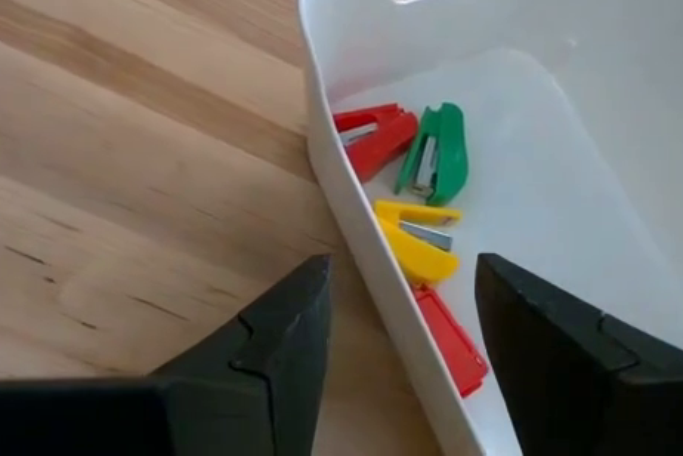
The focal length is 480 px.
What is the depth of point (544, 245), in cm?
20.6
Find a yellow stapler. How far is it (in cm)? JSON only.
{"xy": [420, 246], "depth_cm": 17.1}
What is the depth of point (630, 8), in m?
0.183
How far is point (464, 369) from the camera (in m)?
0.166
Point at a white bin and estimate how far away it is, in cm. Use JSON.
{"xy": [646, 190], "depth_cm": 20.7}
